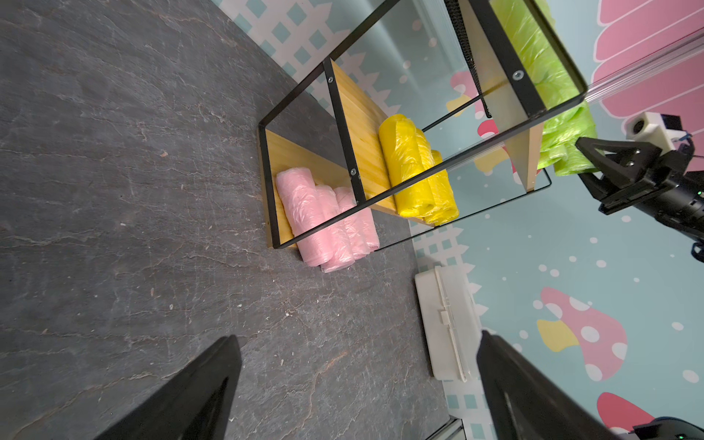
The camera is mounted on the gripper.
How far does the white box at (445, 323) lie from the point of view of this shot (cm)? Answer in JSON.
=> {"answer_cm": 61.0}
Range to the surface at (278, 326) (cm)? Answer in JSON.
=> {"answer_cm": 32.6}
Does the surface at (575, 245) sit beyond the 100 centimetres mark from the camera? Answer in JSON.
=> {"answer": false}
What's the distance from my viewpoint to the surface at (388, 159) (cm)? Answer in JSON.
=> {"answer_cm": 34.5}
